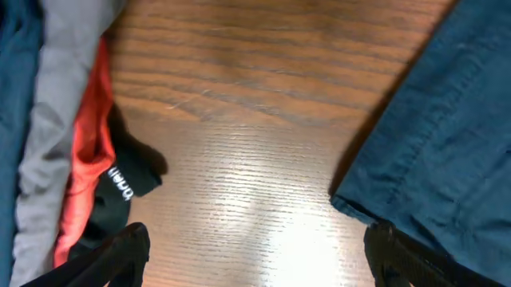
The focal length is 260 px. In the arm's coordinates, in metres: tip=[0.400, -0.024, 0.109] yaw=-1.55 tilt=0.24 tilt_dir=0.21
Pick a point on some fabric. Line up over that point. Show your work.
Fabric: at (93, 154)
Where the gripper would land: (263, 152)
Offset right in the image ≈ -0.122 m
Offset up in the image ≈ 0.005 m
Image right, in the arm's axes = (cos(yaw), sin(yaw)) = (cos(-1.55), sin(-1.55)) = (0.021, -1.000)
Image up, in the arm's axes = (-sin(yaw), cos(yaw)) = (1.000, 0.021)
Move = offset right × image right + offset up × image up = -0.122 × (0.021, -1.000) + 0.005 × (1.000, 0.021) = (0.002, 0.122) m
New position = tip + move = (0.400, -0.024) + (0.002, 0.122) = (0.402, 0.098) m
Distance to move = √(0.002² + 0.122²) = 0.122 m
Lined up already (within 0.02 m)? 0.122 ≥ 0.02, so no
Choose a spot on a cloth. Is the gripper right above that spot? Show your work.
Cloth: at (426, 180)
Where the gripper would land: (263, 152)
Offset right in the image ≈ 0.133 m
Offset up in the image ≈ -0.021 m
Image right, in the arm's axes = (cos(yaw), sin(yaw)) = (cos(-1.55), sin(-1.55)) = (0.021, -1.000)
Image up, in the arm's axes = (-sin(yaw), cos(yaw)) = (1.000, 0.021)
Move = offset right × image right + offset up × image up = 0.133 × (0.021, -1.000) + (-0.021) × (1.000, 0.021) = (-0.018, -0.133) m
New position = tip + move = (0.400, -0.024) + (-0.018, -0.133) = (0.382, -0.157) m
Distance to move = √((-0.018)² + (-0.133)²) = 0.134 m
Lined up (within 0.02 m)? 0.134 ≥ 0.02, so no
